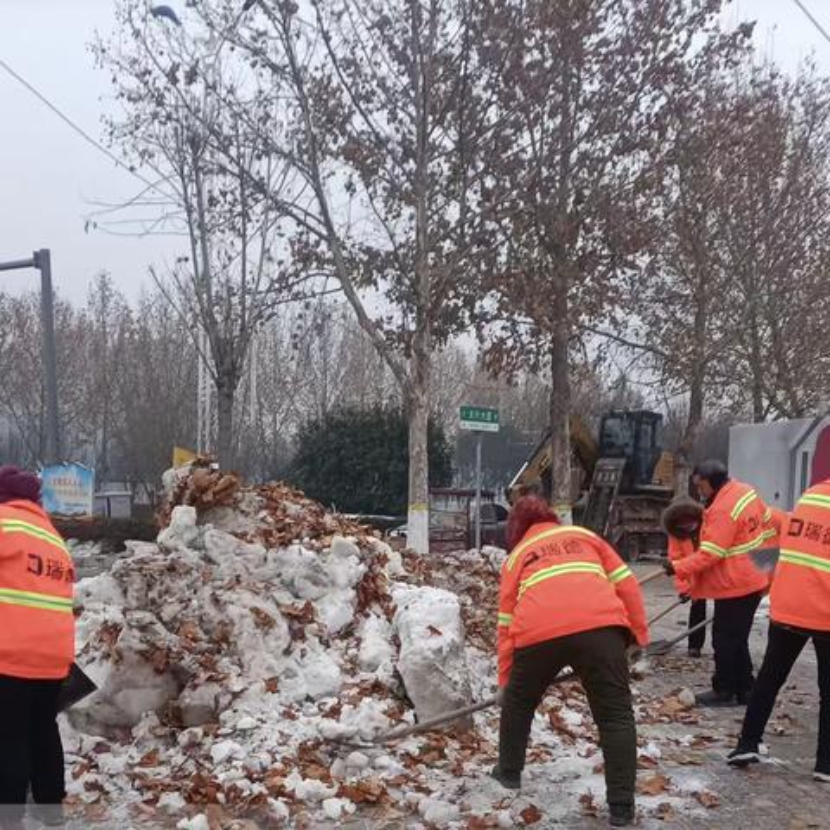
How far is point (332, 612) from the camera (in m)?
7.338
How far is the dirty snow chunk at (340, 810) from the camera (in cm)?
535.2
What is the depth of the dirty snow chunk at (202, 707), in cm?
621.1
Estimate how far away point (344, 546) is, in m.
7.967
